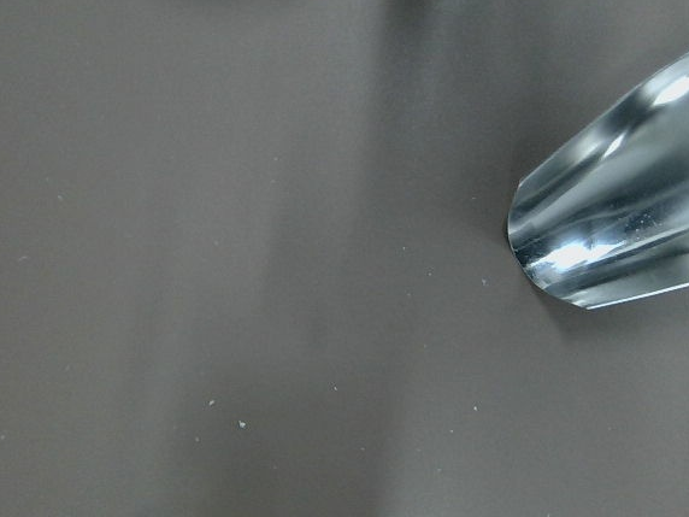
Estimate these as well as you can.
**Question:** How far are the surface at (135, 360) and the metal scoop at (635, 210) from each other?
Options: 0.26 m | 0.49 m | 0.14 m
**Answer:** 0.26 m

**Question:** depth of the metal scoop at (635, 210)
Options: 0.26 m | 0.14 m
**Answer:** 0.26 m

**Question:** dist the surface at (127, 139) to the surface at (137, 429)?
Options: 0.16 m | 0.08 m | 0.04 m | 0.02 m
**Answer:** 0.16 m

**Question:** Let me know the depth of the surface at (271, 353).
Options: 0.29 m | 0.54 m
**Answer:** 0.29 m

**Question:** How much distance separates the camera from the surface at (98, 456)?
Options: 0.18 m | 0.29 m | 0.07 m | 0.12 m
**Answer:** 0.29 m

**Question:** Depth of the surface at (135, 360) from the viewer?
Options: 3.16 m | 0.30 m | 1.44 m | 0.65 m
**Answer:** 0.30 m

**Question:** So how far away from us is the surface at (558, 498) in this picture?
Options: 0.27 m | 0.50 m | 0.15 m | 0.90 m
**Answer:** 0.27 m

